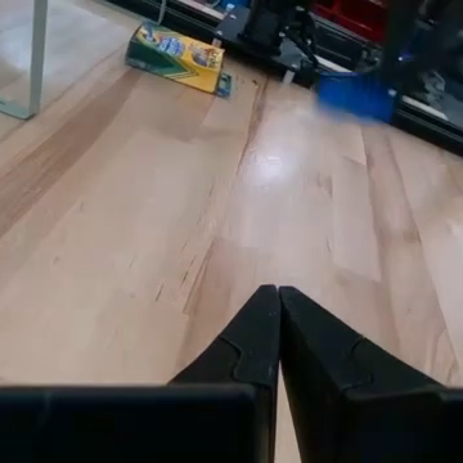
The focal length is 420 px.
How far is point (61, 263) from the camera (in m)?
0.229
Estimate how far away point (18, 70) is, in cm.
35.6
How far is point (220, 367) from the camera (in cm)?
6.4
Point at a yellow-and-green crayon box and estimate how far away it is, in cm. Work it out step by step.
Location: (176, 57)
Opposite edges: (130, 40), (221, 72)
Size in pixels = √((221 − 130)² + (72 − 40)²) = 96 px
Physical size ≈ 9.9 cm
Depth = focal length × physical size / size in pixels = 420 × 9.9 / 96 = 43.3 cm
